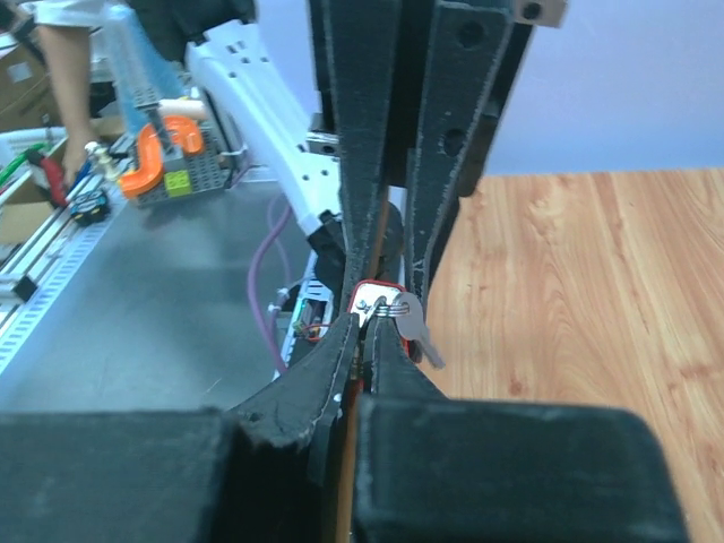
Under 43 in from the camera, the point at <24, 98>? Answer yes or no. no
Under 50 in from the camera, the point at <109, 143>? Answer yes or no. yes
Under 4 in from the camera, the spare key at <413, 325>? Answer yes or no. no
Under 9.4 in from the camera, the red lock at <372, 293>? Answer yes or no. yes
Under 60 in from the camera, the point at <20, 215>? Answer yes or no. yes
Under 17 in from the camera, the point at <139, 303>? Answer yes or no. no
